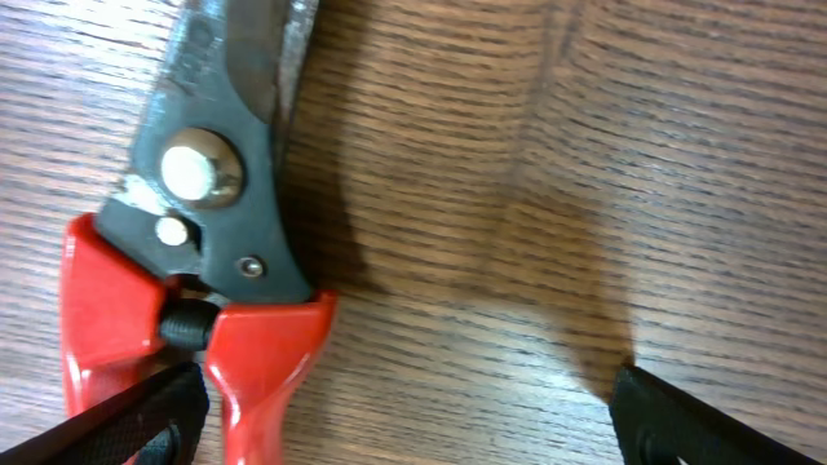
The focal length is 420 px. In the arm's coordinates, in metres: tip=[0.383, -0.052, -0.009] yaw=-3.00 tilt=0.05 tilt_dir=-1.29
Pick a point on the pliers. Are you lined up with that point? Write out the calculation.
Pliers: at (182, 278)
Spot straight below the gripper: (409, 373)
Gap right in the picture ≈ -0.042 m
Gap up in the picture ≈ 0.030 m
Picture right, in the arm's axes = (cos(yaw), sin(yaw)) = (cos(-3.00), sin(-3.00)) = (-0.990, -0.141)
Picture up, in the arm's axes = (-sin(yaw), cos(yaw)) = (0.141, -0.990)
Move = gap right × picture right + gap up × picture up = -0.042 × (-0.990, -0.141) + 0.030 × (0.141, -0.990) = (0.046, -0.024) m
Target = tip + move = (0.383, -0.052) + (0.046, -0.024) = (0.429, -0.076) m
Distance to move = √(0.046² + (-0.024)²) = 0.052 m
Lined up (within 0.02 m)? 0.052 ≥ 0.02, so no
